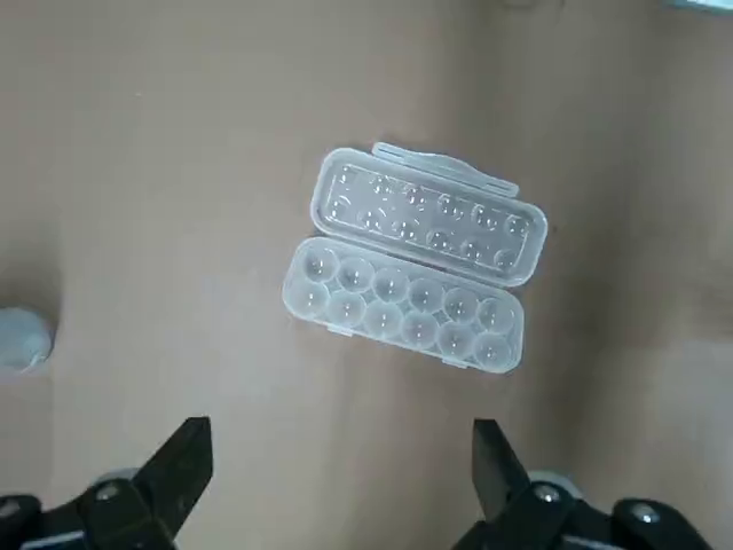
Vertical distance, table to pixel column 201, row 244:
0.0 cm
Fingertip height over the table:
44.1 cm
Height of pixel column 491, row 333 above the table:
2.6 cm
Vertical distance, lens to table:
59.0 cm
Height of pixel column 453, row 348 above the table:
4.2 cm
